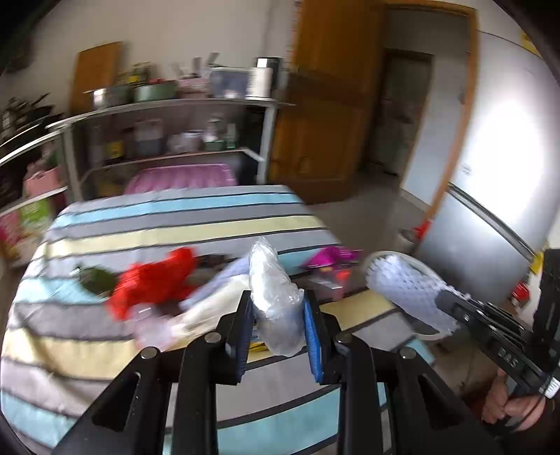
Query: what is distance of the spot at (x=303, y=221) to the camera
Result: The distance from the camera to the spot at (x=303, y=221) is 41.2 cm.
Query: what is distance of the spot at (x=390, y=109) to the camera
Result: The distance from the camera to the spot at (x=390, y=109) is 256.5 cm.
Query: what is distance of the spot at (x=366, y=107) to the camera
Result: The distance from the camera to the spot at (x=366, y=107) is 129.8 cm.
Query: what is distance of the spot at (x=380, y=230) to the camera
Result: The distance from the camera to the spot at (x=380, y=230) is 151.1 cm.
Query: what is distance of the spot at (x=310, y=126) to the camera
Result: The distance from the camera to the spot at (x=310, y=126) is 120.8 cm.
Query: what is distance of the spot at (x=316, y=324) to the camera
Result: The distance from the camera to the spot at (x=316, y=324) is 8.7 cm.
